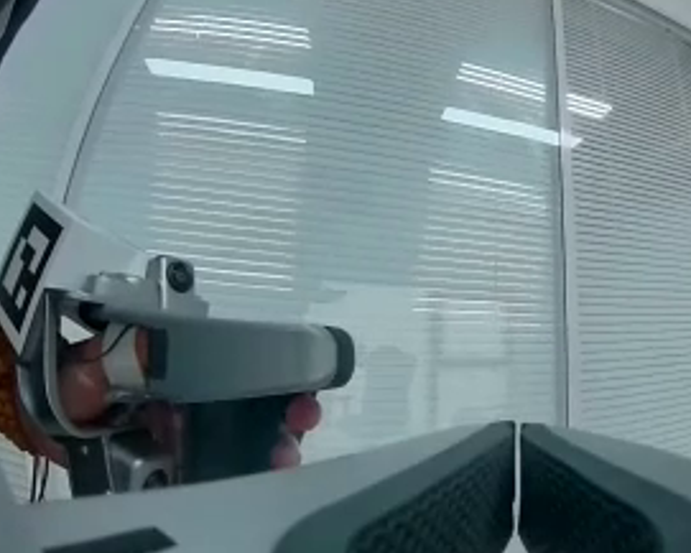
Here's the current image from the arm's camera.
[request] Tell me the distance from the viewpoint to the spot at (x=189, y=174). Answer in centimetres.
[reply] 82 cm.
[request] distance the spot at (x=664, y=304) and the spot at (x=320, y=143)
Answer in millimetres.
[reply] 936 mm.
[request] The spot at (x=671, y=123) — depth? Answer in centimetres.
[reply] 84 cm.
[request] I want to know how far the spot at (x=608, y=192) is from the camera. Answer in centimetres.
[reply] 81 cm.
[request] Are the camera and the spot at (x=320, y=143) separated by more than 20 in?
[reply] Yes.
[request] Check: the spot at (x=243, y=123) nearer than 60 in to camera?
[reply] Yes.
